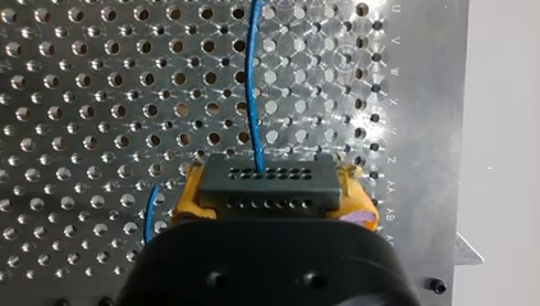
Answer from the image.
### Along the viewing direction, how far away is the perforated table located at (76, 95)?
Around 26.4 cm.

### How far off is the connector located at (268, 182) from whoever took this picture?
Maybe 11.8 cm.

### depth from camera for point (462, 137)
Close to 28.9 cm.

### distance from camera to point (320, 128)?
Around 27.8 cm.

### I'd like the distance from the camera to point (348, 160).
28.4 cm.

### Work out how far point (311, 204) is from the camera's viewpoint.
About 11.7 cm from the camera.

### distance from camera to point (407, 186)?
It's roughly 28.8 cm from the lens.

